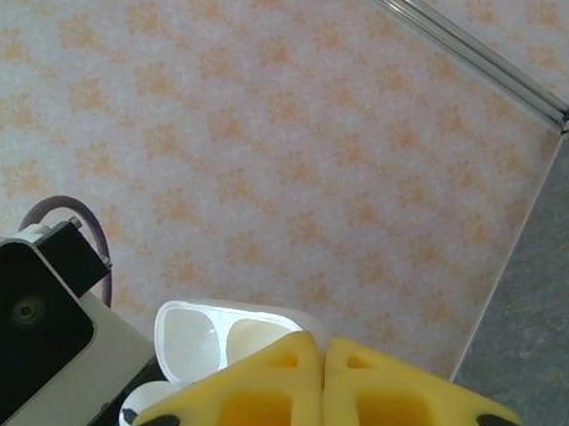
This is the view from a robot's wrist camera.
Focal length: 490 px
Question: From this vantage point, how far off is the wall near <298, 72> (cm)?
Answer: 75.4

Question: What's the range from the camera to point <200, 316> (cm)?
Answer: 13.3

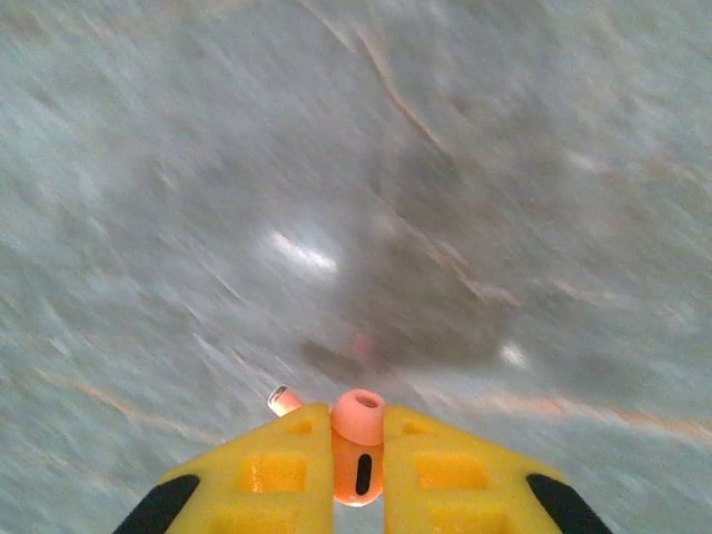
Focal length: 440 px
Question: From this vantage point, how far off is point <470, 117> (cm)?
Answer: 8.1

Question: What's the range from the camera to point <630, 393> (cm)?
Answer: 9.6

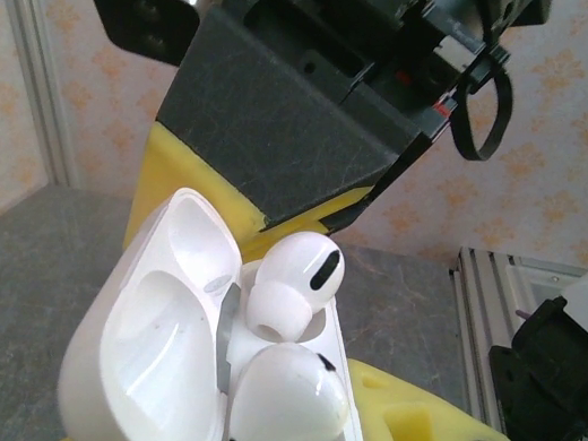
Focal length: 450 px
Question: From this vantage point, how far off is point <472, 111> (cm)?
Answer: 62.1

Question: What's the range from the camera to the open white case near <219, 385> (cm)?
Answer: 6.1

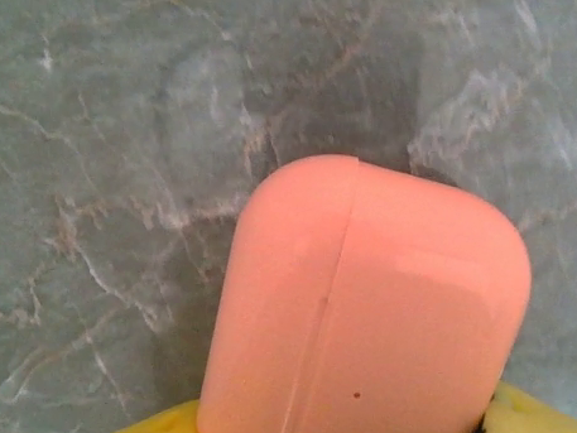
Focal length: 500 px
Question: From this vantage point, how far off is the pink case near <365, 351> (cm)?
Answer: 6.7

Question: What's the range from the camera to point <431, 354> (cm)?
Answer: 6.7

